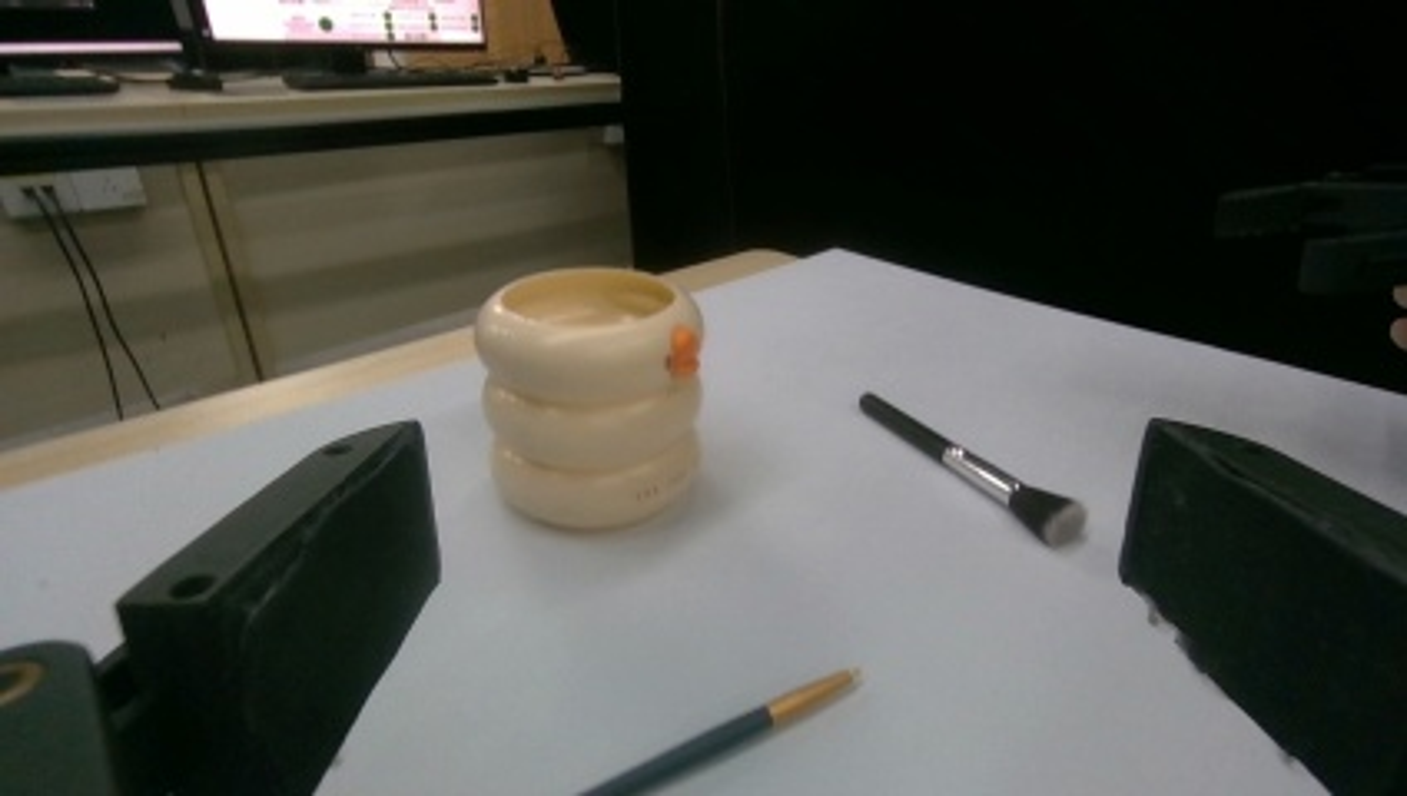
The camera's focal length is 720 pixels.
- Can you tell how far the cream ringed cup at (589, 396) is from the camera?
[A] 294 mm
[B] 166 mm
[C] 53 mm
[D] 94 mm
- A
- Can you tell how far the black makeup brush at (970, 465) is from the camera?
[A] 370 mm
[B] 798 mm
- A
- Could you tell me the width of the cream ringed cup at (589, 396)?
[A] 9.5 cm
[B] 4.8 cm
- A
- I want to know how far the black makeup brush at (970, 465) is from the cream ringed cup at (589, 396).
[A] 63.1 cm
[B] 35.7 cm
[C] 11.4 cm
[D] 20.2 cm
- D
